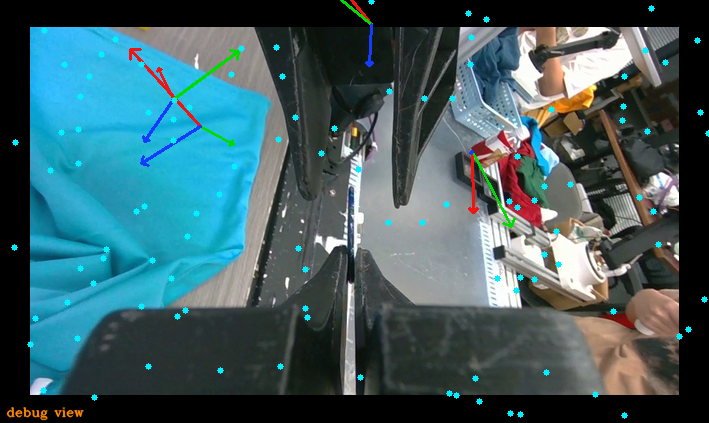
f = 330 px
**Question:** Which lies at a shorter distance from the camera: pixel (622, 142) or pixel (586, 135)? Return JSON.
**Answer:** {"answer": "pixel (622, 142)"}

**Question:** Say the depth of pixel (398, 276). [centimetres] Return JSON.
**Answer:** {"answer_cm": 52.7}

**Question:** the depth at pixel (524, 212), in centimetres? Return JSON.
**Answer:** {"answer_cm": 106.6}

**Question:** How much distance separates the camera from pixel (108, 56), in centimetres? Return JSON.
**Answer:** {"answer_cm": 37.2}

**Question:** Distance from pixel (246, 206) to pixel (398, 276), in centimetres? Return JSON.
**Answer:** {"answer_cm": 26.2}

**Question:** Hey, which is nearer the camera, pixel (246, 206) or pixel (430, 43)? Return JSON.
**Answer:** {"answer": "pixel (430, 43)"}

